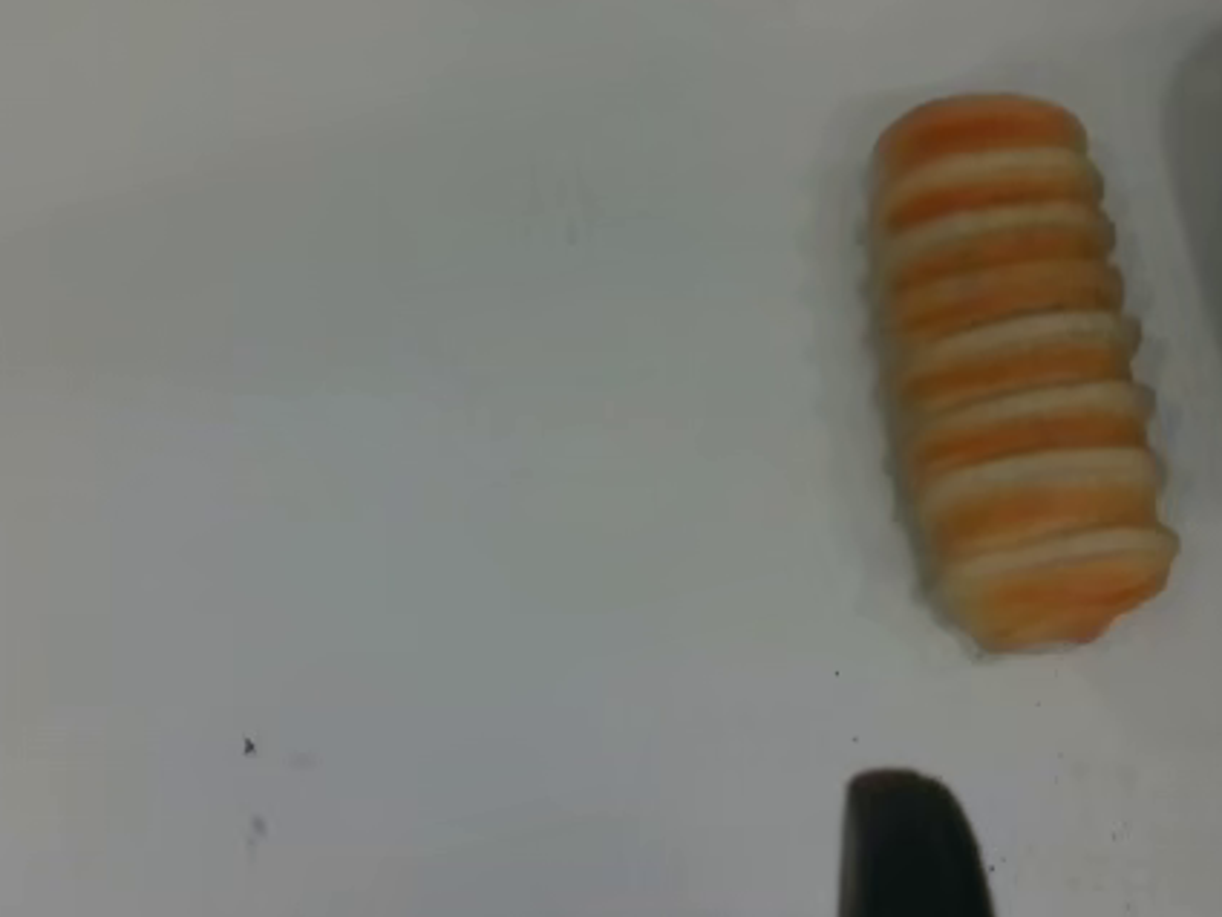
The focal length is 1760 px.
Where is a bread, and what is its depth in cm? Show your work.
Pixel: (1010, 338)
Edge pixels: (961, 100), (1065, 641)
Apparent size = sqrt((1065 - 961)^2 + (641 - 100)^2) = 551 px
Actual size ≈ 14.3 cm
Distance from the camera = focal length * actual size / apparent size = 1760 * 14.3 / 551 = 45.7 cm
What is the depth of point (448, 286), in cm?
48.9
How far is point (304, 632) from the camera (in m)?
0.465
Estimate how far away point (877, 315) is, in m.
0.482
